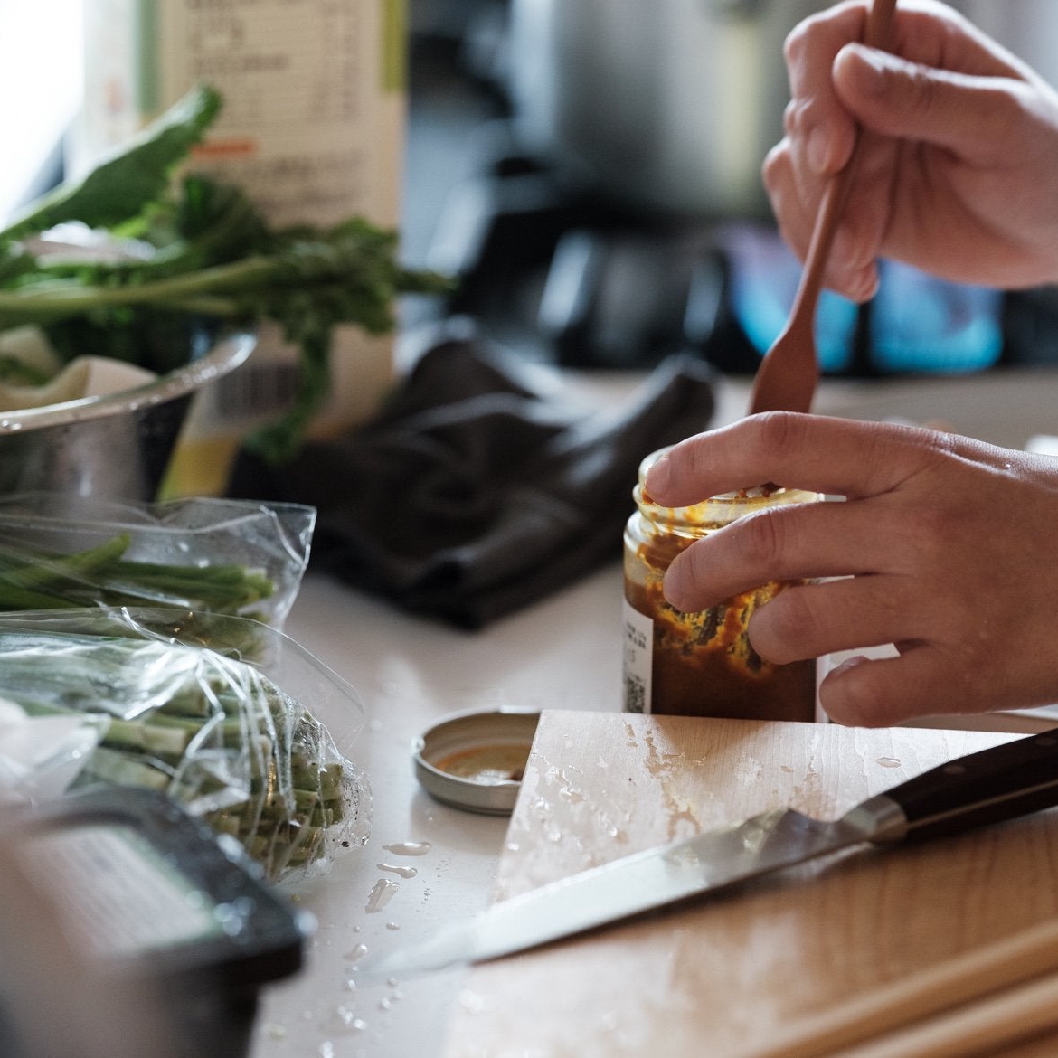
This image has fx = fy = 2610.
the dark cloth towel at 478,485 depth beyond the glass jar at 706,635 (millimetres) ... 222
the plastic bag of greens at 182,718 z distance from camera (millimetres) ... 656
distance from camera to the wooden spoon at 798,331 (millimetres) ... 770
